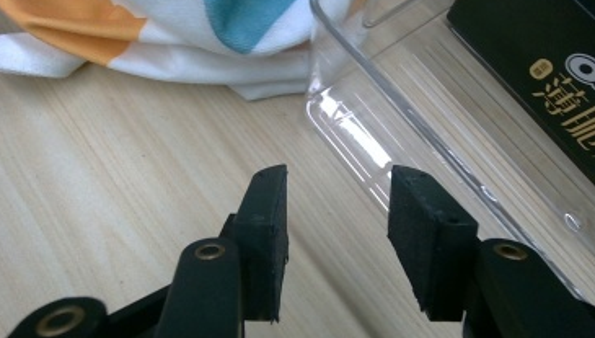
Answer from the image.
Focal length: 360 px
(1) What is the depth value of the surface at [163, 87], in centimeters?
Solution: approximately 18.1 cm
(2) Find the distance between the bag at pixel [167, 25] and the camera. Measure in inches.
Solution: approximately 5.5 in
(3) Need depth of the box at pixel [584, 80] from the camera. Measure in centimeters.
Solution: approximately 14.7 cm
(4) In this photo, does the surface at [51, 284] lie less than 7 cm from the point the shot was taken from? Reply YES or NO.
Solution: NO
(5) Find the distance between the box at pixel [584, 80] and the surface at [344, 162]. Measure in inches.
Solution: approximately 4.3 in
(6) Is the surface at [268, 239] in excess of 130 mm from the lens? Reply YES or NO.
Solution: NO
